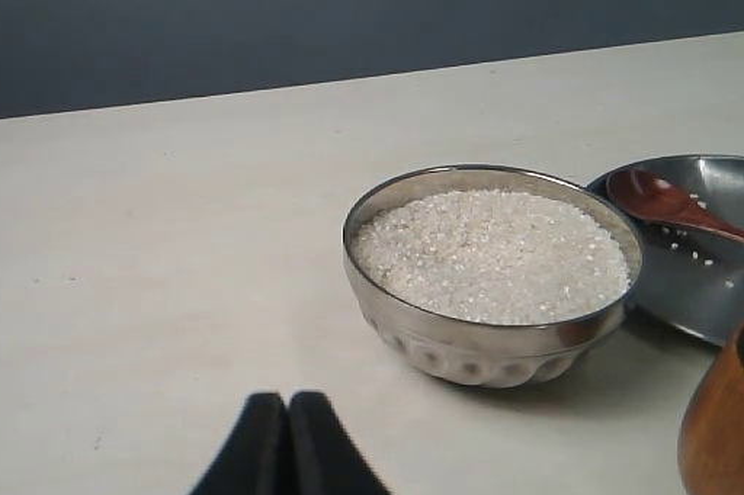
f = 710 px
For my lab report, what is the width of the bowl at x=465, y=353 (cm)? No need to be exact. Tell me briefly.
The bowl at x=465, y=353 measures 13cm across.

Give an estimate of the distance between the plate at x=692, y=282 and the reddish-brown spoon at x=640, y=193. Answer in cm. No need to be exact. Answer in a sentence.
A straight line from the plate at x=692, y=282 to the reddish-brown spoon at x=640, y=193 would be 7cm long.

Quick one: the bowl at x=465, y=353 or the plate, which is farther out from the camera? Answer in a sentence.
From the camera's viewpoint, the farther of the plate and the bowl at x=465, y=353 is the plate.

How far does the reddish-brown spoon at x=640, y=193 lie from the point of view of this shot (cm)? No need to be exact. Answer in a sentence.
The z-distance from the camera to the reddish-brown spoon at x=640, y=193 is 45cm.

